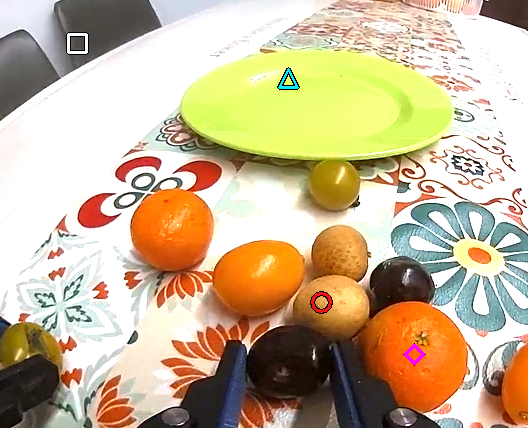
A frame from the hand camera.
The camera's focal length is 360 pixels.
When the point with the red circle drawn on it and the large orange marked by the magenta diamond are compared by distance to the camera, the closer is the large orange marked by the magenta diamond.
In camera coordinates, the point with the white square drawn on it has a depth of 88 cm.
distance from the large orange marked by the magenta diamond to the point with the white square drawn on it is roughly 114 cm
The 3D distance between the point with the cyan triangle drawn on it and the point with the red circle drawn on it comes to 27 cm.
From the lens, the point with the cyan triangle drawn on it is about 34 cm away.
